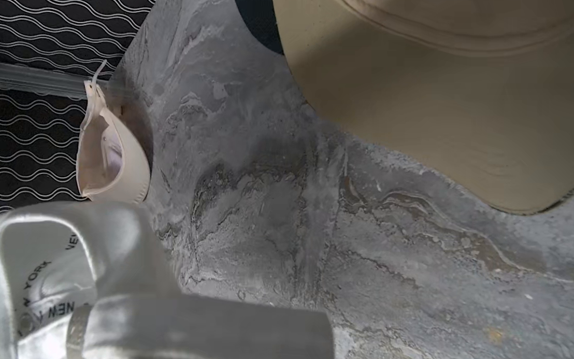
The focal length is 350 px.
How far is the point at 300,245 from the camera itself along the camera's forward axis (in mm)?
334

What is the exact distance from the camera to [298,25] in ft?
0.746

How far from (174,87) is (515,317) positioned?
0.475 meters

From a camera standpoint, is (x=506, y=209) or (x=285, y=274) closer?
(x=506, y=209)

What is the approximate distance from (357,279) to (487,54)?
167 millimetres

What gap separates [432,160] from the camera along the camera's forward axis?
0.793ft

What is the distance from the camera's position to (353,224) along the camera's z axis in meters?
0.295

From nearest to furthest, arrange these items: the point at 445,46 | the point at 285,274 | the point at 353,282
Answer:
the point at 445,46, the point at 353,282, the point at 285,274

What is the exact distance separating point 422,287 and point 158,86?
48.7 cm

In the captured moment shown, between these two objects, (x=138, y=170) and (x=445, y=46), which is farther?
(x=138, y=170)

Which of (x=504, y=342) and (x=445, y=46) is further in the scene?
(x=504, y=342)

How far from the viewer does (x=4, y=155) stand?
0.658 m

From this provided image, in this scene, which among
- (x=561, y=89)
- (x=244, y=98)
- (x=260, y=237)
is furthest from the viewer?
(x=244, y=98)

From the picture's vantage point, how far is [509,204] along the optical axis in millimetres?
209

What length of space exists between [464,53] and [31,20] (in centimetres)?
72.2

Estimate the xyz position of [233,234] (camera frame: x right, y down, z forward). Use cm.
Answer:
(-6.6, 6.1, 40.8)

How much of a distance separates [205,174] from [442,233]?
0.956 ft

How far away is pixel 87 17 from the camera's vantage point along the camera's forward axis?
615 millimetres

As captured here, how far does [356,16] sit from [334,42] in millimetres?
18

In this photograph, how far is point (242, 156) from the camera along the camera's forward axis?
0.399 meters

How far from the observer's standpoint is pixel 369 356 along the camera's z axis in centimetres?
28.0

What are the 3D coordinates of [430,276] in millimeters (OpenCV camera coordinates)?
(90, 61, 253)

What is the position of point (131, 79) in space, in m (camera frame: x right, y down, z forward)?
(-0.313, -0.188, 0.660)
